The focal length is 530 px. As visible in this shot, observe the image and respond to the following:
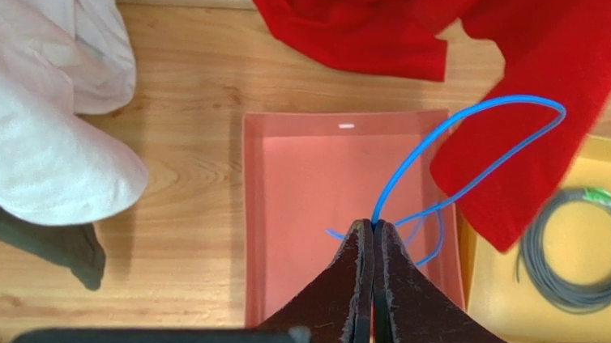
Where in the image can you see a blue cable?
(509, 99)

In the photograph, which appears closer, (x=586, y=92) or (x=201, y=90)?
(x=586, y=92)

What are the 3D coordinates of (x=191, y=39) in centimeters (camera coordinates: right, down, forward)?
(-11.4, -13.5, 55.6)

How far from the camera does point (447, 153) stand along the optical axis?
0.332 metres

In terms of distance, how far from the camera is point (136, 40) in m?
0.557

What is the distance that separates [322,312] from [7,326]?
50.3 centimetres

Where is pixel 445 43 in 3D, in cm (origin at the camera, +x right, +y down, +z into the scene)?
(14.6, -13.4, 53.4)

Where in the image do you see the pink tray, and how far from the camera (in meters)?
[252,226], 0.487 meters

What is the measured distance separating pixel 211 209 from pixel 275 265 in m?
0.081

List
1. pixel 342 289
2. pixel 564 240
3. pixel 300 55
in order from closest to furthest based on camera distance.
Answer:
pixel 342 289
pixel 564 240
pixel 300 55

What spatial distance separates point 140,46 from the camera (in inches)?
21.86

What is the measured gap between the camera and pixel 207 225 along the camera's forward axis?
0.511 meters

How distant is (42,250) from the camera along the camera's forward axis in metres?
0.386

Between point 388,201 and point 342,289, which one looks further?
point 388,201

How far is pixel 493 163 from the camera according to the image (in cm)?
28.5

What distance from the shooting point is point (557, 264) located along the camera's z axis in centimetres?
48.7

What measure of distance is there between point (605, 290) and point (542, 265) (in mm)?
66

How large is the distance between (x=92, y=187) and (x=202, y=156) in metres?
0.233

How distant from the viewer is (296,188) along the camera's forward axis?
0.516 metres
